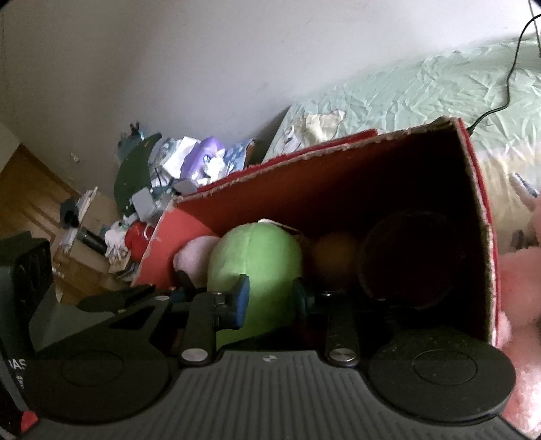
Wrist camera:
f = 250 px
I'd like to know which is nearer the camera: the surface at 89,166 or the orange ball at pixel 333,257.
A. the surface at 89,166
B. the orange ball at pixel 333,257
B
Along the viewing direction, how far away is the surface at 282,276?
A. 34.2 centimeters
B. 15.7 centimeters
B
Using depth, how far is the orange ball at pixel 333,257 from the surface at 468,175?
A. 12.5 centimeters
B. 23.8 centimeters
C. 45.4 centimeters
A
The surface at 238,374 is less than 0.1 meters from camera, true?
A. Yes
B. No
A
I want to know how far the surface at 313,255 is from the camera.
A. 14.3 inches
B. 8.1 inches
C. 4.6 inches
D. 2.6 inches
B
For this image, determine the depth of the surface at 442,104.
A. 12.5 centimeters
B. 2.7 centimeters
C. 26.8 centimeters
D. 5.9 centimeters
C
